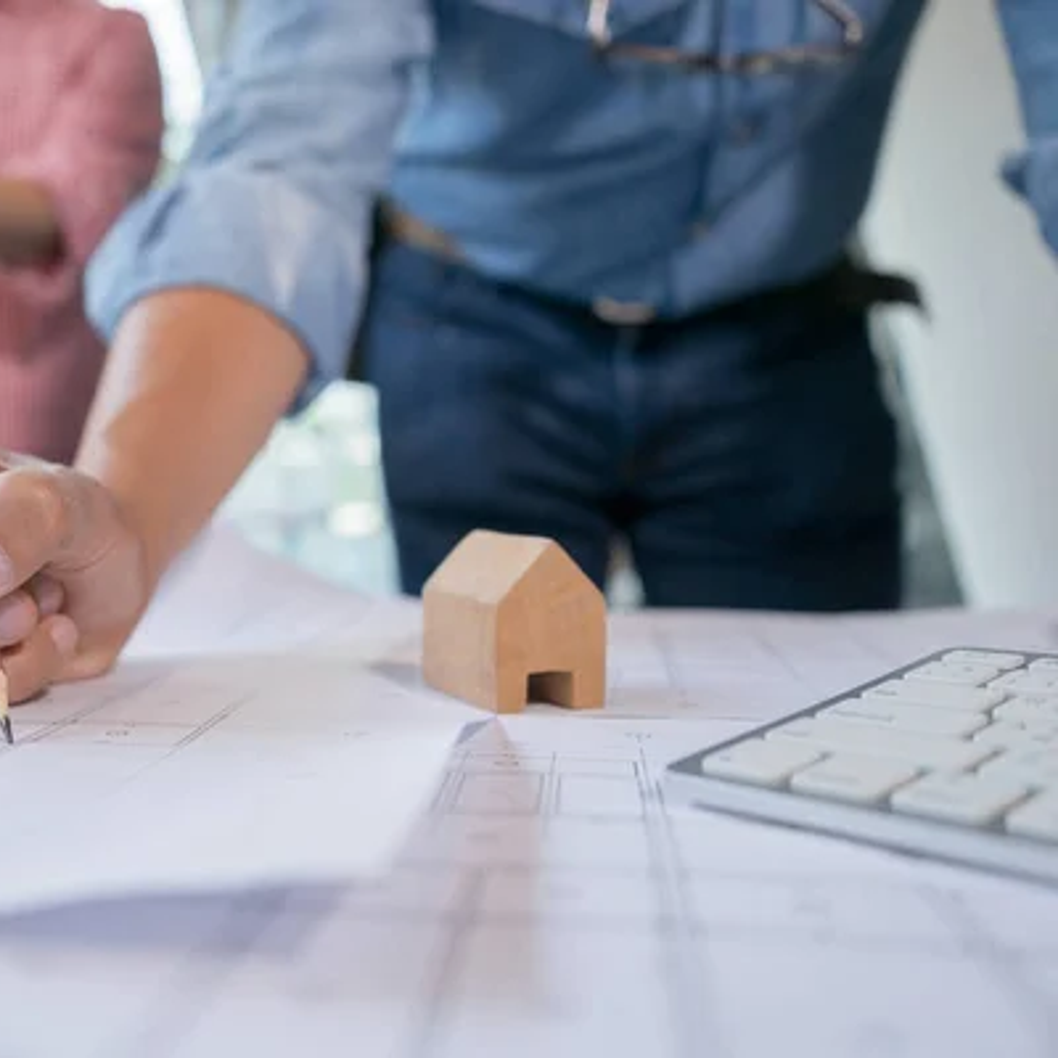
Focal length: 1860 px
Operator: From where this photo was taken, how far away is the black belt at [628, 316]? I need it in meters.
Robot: 1.22 meters
